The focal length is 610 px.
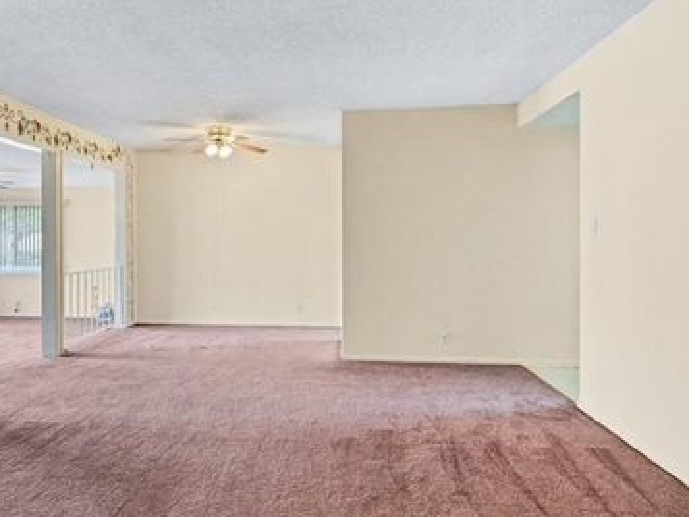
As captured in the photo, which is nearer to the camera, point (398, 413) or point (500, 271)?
point (398, 413)

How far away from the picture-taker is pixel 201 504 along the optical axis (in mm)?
2839

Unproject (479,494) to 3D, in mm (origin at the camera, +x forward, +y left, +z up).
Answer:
(3097, -630, -1133)

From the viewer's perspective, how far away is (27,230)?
1005 cm

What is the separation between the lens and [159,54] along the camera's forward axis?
12.8 ft

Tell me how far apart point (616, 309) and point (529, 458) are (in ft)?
3.69

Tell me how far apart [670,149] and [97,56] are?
344 cm

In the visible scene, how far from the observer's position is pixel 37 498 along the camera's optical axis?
2.80m

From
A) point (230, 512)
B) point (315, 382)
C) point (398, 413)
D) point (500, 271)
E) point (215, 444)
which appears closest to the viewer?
point (230, 512)

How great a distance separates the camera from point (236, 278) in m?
8.35

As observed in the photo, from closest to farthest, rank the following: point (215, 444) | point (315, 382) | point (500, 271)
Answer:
point (215, 444)
point (315, 382)
point (500, 271)

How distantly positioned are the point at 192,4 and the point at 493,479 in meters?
2.89

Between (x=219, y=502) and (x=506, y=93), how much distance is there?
4246 mm

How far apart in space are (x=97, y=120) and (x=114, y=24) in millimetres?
3036

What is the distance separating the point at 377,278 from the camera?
6152 mm

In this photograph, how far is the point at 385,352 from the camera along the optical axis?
6192 mm

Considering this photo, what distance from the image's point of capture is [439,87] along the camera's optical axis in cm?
521

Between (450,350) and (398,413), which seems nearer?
(398,413)

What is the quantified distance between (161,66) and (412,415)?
301cm

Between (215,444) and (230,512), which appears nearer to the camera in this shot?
(230,512)

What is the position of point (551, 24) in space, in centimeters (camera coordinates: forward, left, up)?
(372, -118, 137)

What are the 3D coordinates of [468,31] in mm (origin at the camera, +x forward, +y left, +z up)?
(3748, -723, 1362)

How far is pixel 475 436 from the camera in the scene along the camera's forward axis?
395 centimetres
